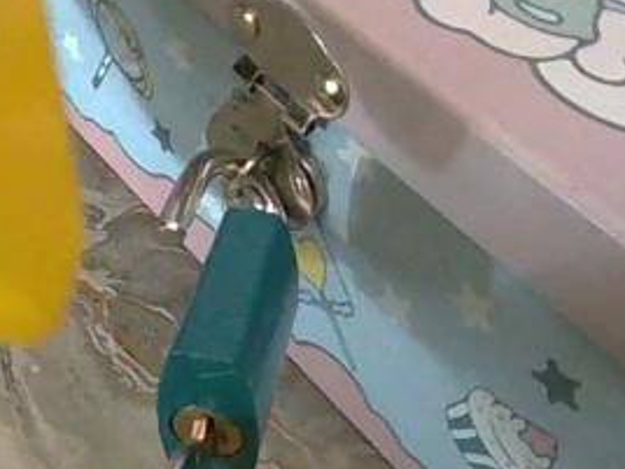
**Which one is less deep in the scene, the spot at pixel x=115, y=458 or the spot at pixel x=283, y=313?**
the spot at pixel x=283, y=313

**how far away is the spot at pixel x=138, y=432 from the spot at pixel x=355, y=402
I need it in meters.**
roughly 0.04 meters

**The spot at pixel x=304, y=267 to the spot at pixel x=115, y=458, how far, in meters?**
roughly 0.04 meters

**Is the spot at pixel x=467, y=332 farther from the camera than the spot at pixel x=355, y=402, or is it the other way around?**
the spot at pixel x=355, y=402

